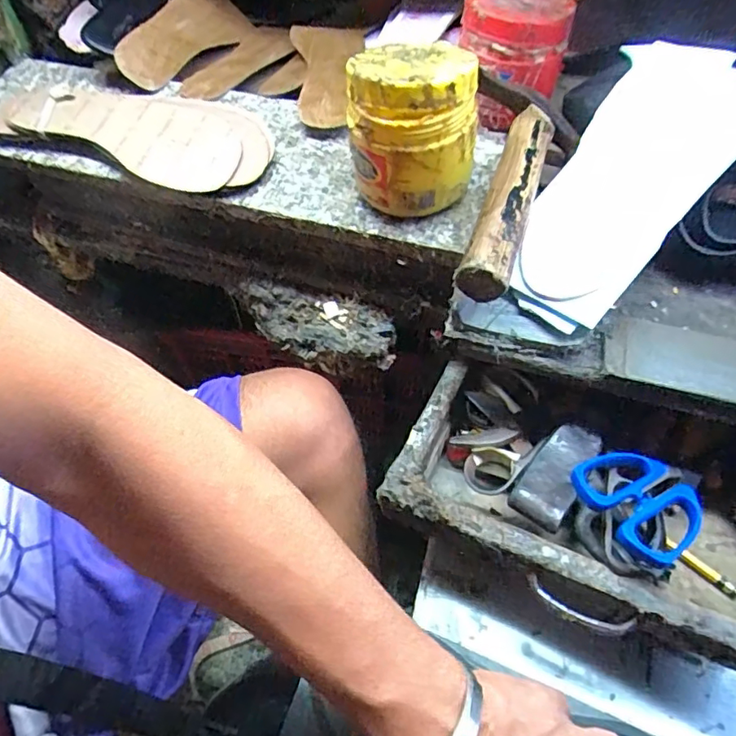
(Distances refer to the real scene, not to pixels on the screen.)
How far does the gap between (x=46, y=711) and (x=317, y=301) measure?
38.5 centimetres

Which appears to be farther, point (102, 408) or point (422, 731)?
point (422, 731)

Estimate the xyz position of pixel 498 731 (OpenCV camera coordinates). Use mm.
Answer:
(71, 198, 299)

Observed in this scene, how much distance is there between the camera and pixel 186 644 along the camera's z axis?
52.9 cm

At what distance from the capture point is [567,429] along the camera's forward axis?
43.3cm

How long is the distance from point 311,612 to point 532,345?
0.801 ft

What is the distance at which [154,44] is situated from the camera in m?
0.58

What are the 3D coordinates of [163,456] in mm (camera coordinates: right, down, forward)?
(-91, 39, 244)

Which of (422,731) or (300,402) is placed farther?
(300,402)

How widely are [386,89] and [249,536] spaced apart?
0.29 meters

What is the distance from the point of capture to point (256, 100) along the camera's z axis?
0.55 meters

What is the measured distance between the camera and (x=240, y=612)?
0.874 ft

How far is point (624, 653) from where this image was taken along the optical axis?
424mm

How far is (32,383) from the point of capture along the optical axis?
0.22 m

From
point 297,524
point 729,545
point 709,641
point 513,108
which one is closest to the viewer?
point 297,524

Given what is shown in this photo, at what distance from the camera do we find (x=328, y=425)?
1.591 ft

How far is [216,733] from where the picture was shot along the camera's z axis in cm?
76.2

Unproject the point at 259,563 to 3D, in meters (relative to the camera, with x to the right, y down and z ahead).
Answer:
(-0.052, 0.093, 0.260)

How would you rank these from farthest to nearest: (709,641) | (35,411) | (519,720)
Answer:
(709,641)
(519,720)
(35,411)

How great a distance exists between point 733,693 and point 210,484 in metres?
0.42

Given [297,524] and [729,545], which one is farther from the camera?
[729,545]

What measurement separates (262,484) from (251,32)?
59.7cm

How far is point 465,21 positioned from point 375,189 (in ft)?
0.67
